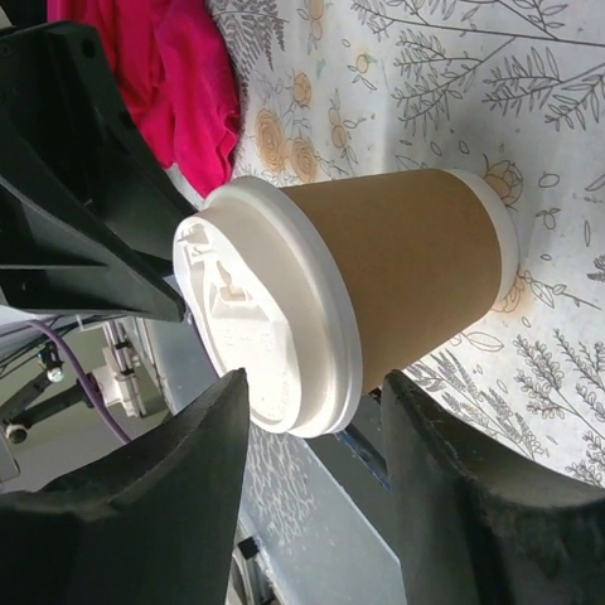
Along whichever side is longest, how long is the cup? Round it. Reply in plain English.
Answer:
Maybe 12 centimeters.
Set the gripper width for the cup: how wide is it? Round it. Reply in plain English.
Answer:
That'd be about 7 centimeters.
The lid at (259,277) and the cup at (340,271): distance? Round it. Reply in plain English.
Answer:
I get 2 centimeters.
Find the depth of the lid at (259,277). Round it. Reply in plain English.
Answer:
Approximately 15 centimeters.
